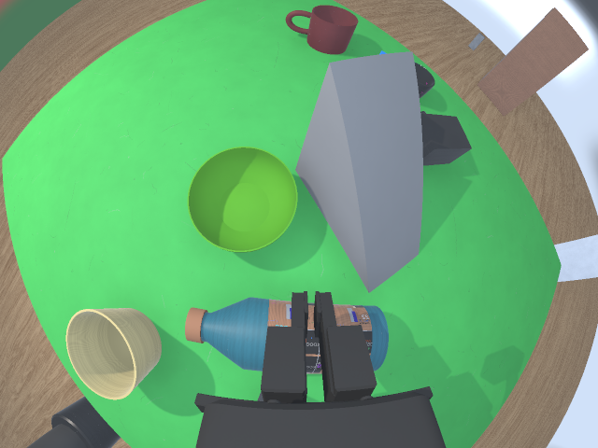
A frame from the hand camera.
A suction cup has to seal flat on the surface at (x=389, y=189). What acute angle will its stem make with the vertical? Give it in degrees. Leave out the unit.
44

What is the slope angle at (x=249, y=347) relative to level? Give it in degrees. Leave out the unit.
6

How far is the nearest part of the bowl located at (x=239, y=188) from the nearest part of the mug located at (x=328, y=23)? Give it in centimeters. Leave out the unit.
22.8

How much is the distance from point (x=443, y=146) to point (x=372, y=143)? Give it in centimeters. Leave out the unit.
15.2

